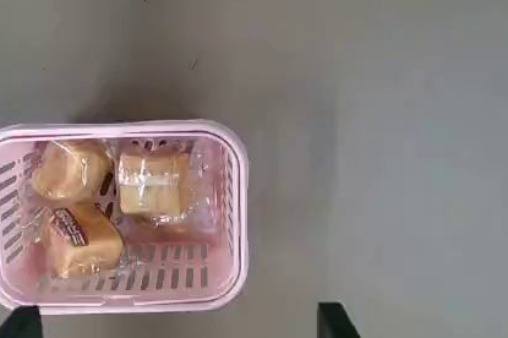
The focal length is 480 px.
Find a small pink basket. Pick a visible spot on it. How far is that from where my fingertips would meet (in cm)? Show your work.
Where the fingertips would meet: pixel (183, 306), depth: about 15.6 cm
Small pink basket: pixel (192, 273), depth: about 56.4 cm
Forward = object depth - fingertip depth = 56.4 - 15.6 = 40.8 cm
Right of the fingertips: about -1.1 cm
Down from the fingertips: about 10.4 cm
Total distance = sqrt(forward^2 + right^2 + down^2) = sqrt(40.8^2 + (-1.1)^2 + 10.4^2) = 42.1 cm
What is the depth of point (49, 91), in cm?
60.7
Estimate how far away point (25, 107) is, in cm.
61.0
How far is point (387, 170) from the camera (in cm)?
62.5
